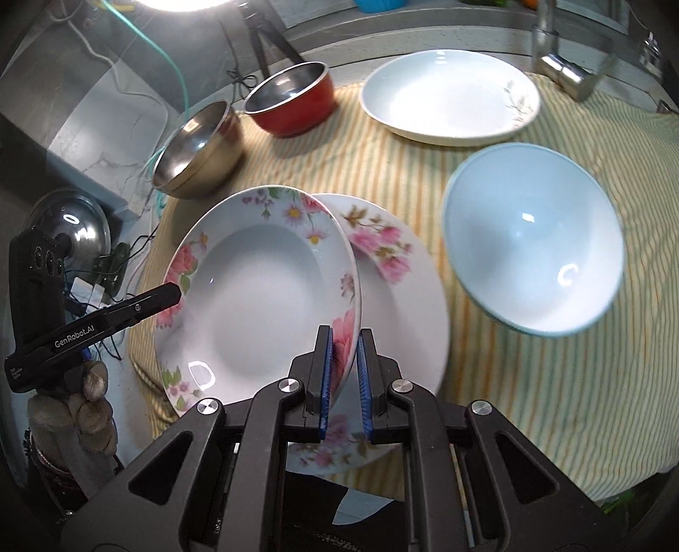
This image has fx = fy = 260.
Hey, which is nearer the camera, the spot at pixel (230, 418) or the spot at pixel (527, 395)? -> the spot at pixel (230, 418)
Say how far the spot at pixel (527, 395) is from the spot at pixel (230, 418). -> 16.5cm
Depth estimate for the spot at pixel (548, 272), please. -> 12.9cm
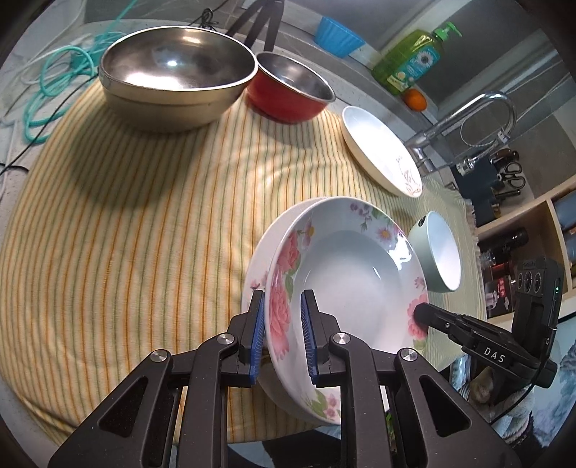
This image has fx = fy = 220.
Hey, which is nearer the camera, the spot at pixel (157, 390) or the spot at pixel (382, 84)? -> the spot at pixel (157, 390)
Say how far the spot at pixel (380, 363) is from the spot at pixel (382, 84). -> 57.9cm
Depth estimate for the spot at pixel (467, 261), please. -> 41.9cm
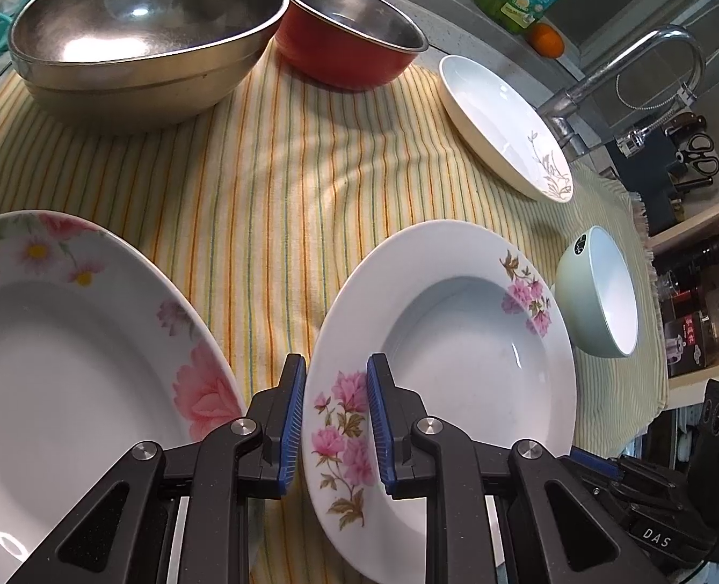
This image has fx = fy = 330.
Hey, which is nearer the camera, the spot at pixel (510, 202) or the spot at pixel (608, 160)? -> the spot at pixel (510, 202)
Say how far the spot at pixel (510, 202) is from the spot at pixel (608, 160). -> 55.5cm
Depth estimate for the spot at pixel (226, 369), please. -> 9.7cm
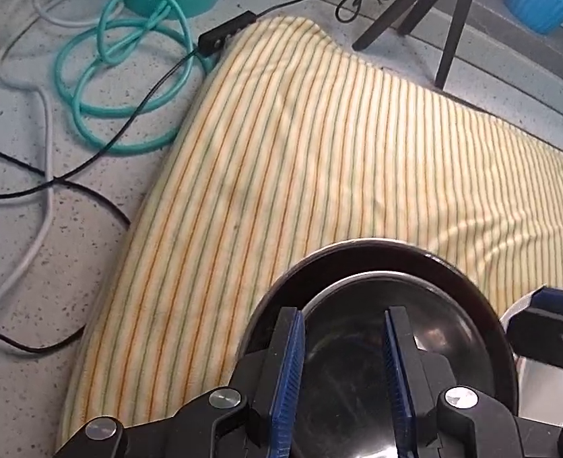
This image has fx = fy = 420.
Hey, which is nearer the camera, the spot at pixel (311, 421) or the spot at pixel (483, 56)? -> the spot at pixel (311, 421)
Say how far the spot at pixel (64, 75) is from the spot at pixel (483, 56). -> 50.6cm
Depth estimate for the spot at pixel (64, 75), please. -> 31.9cm
